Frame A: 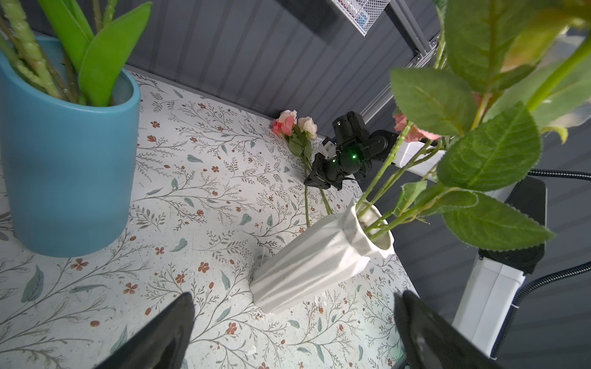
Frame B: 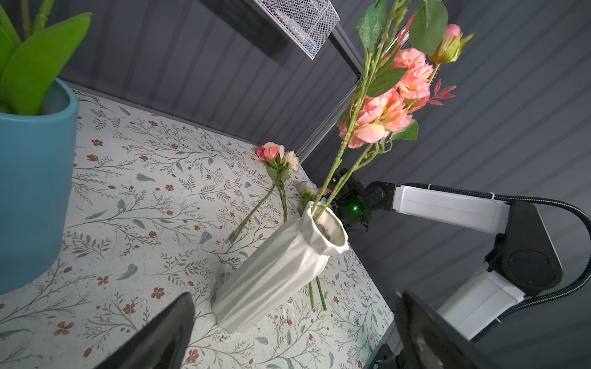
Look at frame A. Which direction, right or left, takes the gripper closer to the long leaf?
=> Left.
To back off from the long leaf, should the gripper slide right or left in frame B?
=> Right.
